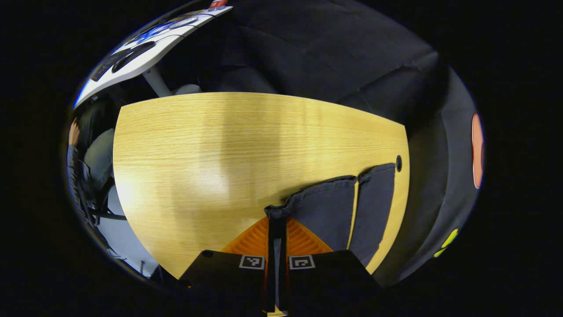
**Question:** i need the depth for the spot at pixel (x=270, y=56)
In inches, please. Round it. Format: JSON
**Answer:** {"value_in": 18}

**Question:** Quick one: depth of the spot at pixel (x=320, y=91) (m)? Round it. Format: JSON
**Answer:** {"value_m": 0.57}

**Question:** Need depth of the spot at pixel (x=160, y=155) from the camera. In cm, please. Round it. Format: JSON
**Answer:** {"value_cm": 13}

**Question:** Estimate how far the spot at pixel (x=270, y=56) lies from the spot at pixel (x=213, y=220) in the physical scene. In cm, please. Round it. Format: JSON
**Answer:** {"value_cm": 68}

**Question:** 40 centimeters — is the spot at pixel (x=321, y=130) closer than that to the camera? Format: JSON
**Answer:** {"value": true}

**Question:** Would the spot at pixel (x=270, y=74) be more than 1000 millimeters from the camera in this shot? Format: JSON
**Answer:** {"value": false}

